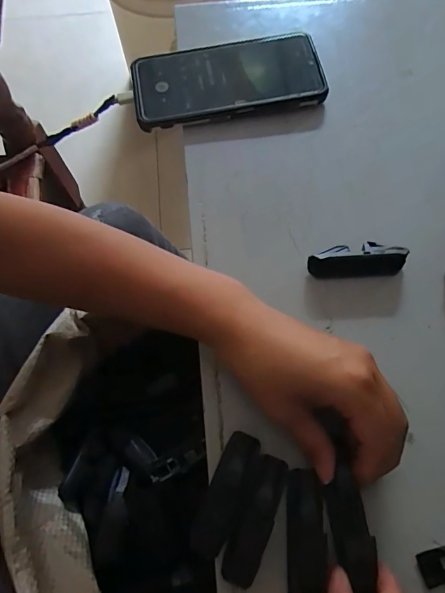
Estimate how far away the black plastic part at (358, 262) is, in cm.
31.0
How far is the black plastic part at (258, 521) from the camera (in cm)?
25.0
